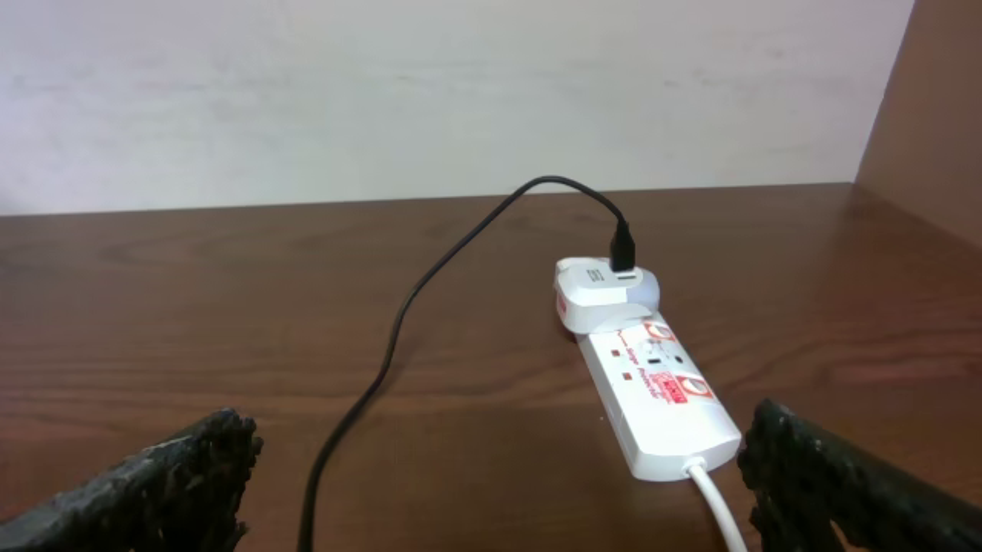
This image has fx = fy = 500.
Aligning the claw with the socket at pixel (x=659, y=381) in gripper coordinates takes 10.6 cm to the right and 11.8 cm down.
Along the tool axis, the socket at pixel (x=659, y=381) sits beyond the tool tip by 18.2 cm.
